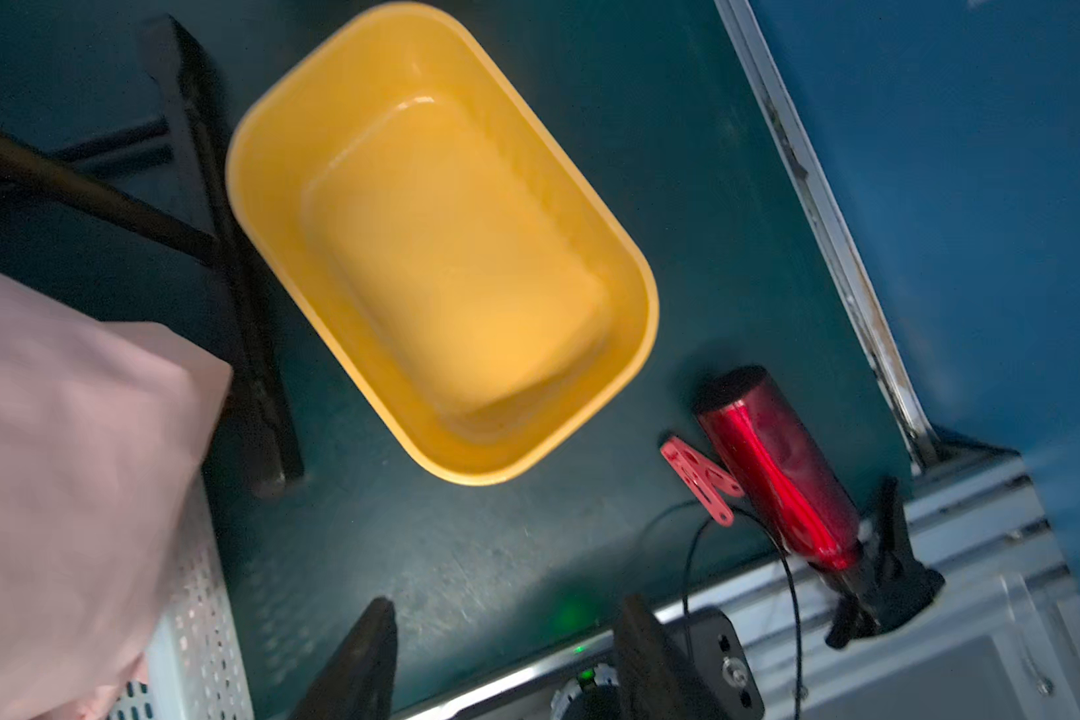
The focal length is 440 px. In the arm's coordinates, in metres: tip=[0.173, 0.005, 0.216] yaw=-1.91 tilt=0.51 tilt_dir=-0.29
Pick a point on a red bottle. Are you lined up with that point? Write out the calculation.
Red bottle: at (775, 468)
Spot straight below the gripper: (506, 472)
Gap right in the picture: about 0.161 m
Gap up in the picture: about 0.009 m
Picture right, in the arm's axes = (cos(yaw), sin(yaw)) = (cos(-1.91), sin(-1.91)) = (-0.333, -0.943)
Picture up, in the arm's axes = (-sin(yaw), cos(yaw)) = (0.943, -0.333)
Move = gap right * picture right + gap up * picture up = 0.161 * (-0.333, -0.943) + 0.009 * (0.943, -0.333) = (-0.045, -0.155) m
Target = tip + move = (0.173, 0.005) + (-0.045, -0.155) = (0.128, -0.150) m
Distance to move = sqrt((-0.045)^2 + (-0.155)^2) = 0.161 m
Lined up (within 0.02 m)? 0.161 >= 0.02, so no
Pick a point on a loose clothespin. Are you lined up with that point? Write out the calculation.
Loose clothespin: at (697, 481)
Spot straight below the gripper: (506, 472)
Gap right in the picture: about 0.131 m
Gap up in the picture: about -0.005 m
Picture right, in the arm's axes = (cos(yaw), sin(yaw)) = (cos(-1.91), sin(-1.91)) = (-0.333, -0.943)
Picture up, in the arm's axes = (-sin(yaw), cos(yaw)) = (0.943, -0.333)
Move = gap right * picture right + gap up * picture up = 0.131 * (-0.333, -0.943) + (-0.005) * (0.943, -0.333) = (-0.048, -0.122) m
Target = tip + move = (0.173, 0.005) + (-0.048, -0.122) = (0.125, -0.117) m
Distance to move = sqrt((-0.048)^2 + (-0.122)^2) = 0.131 m
Lined up (within 0.02 m)? 0.131 >= 0.02, so no
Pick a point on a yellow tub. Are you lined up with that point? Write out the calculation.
Yellow tub: at (639, 274)
Spot straight below the gripper: (506, 472)
Gap right in the picture: about 0.076 m
Gap up in the picture: about 0.114 m
Picture right, in the arm's axes = (cos(yaw), sin(yaw)) = (cos(-1.91), sin(-1.91)) = (-0.333, -0.943)
Picture up, in the arm's axes = (-sin(yaw), cos(yaw)) = (0.943, -0.333)
Move = gap right * picture right + gap up * picture up = 0.076 * (-0.333, -0.943) + 0.114 * (0.943, -0.333) = (0.082, -0.110) m
Target = tip + move = (0.173, 0.005) + (0.082, -0.110) = (0.255, -0.105) m
Distance to move = sqrt(0.082^2 + (-0.110)^2) = 0.137 m
Lined up (within 0.02 m)? 0.137 >= 0.02, so no
